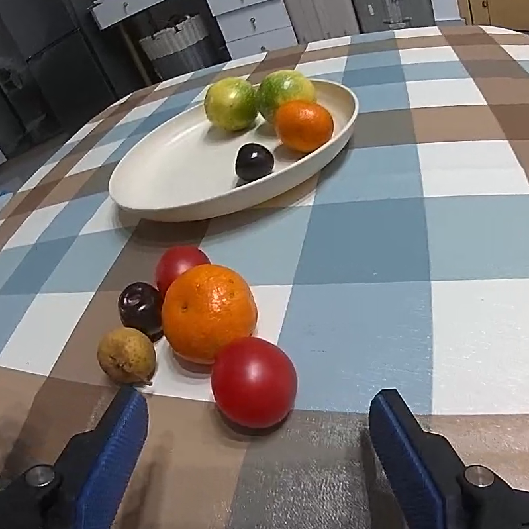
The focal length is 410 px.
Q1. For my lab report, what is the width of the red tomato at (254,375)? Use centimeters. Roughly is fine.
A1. 3

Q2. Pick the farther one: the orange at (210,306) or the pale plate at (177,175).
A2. pale plate

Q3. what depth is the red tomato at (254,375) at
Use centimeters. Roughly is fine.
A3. 14

